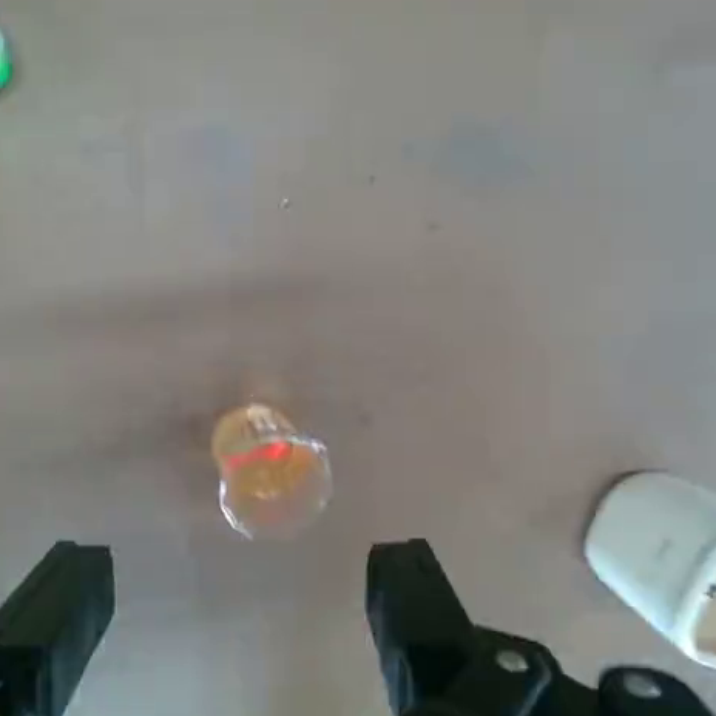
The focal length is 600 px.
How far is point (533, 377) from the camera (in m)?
0.55
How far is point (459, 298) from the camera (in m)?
0.51
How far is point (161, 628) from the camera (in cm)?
52.8
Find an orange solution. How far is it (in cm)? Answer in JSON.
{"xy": [270, 472], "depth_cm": 47.9}
